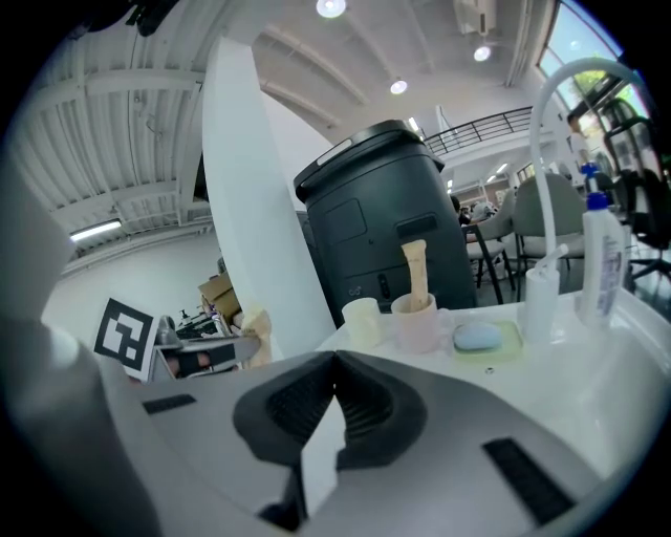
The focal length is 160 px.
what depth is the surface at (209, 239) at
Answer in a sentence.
I'd estimate 3030 millimeters.
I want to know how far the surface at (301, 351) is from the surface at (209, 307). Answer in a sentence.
The distance is about 1537 millimeters.
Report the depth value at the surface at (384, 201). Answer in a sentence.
The camera is 452 millimeters from the surface at (384, 201).
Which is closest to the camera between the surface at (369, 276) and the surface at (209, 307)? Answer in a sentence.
The surface at (369, 276) is closest.
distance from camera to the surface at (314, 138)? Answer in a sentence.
The surface at (314, 138) sits about 2274 millimeters away.
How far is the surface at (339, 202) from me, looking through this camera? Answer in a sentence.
It's about 527 millimeters away.
